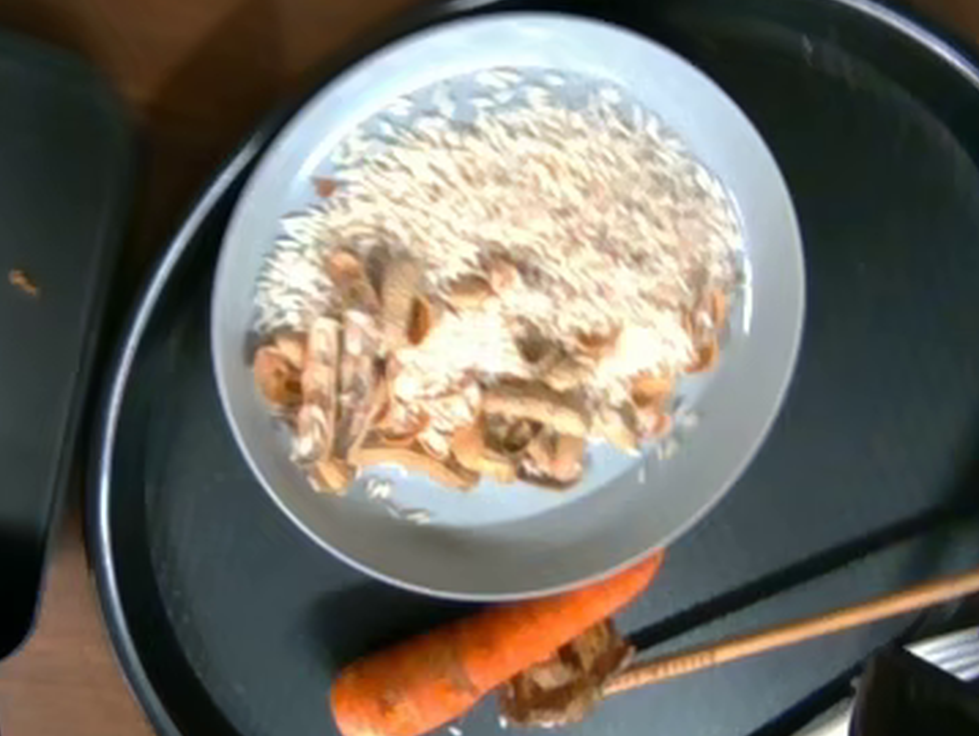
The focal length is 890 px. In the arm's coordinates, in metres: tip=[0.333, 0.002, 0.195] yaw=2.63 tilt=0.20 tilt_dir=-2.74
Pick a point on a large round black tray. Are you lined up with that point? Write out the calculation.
Large round black tray: pixel (931, 466)
Spot straight below the gripper: (352, 315)
Gap right in the image ≈ 0.219 m
Gap up in the image ≈ -0.066 m
Image right, in the arm's axes = (cos(yaw), sin(yaw)) = (cos(2.63), sin(2.63)) = (-0.872, 0.490)
Image up, in the arm's axes = (-sin(yaw), cos(yaw)) = (-0.490, -0.872)
Move = gap right · image right + gap up · image up = 0.219 · (-0.872, 0.490) + (-0.066) · (-0.490, -0.872) = (-0.159, 0.165) m
Goal = tip + move = (0.333, 0.002) + (-0.159, 0.165) = (0.174, 0.167) m
Length of the move = √((-0.159)² + 0.165²) = 0.229 m
Lined up (within 0.02 m)? 0.229 ≥ 0.02, so no
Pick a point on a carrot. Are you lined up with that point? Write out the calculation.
Carrot: pixel (408, 688)
Spot straight below the gripper: (352, 315)
Gap right in the image ≈ 0.018 m
Gap up in the image ≈ -0.130 m
Image right, in the arm's axes = (cos(yaw), sin(yaw)) = (cos(2.63), sin(2.63)) = (-0.872, 0.490)
Image up, in the arm's axes = (-sin(yaw), cos(yaw)) = (-0.490, -0.872)
Move = gap right · image right + gap up · image up = 0.018 · (-0.872, 0.490) + (-0.130) · (-0.490, -0.872) = (0.048, 0.122) m
Goal = tip + move = (0.333, 0.002) + (0.048, 0.122) = (0.381, 0.124) m
Length of the move = √(0.048² + 0.122²) = 0.131 m
Lined up (within 0.02 m)? 0.131 ≥ 0.02, so no
